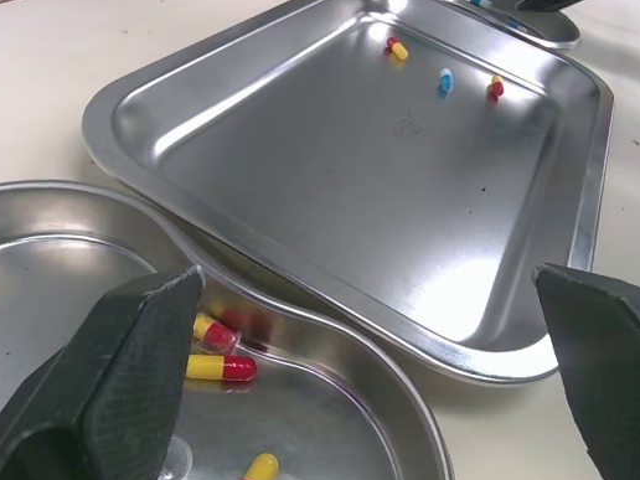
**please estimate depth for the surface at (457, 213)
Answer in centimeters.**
Looks like 23.3 centimeters.

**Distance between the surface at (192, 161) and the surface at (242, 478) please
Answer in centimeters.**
It's about 13.2 centimeters.

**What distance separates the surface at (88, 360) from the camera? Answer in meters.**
Maybe 0.063 meters.

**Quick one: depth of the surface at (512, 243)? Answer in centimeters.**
It's roughly 22.4 centimeters from the lens.

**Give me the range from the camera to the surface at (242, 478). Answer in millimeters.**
Roughly 133 millimeters from the viewpoint.

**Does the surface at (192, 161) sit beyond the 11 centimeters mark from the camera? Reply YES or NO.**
YES

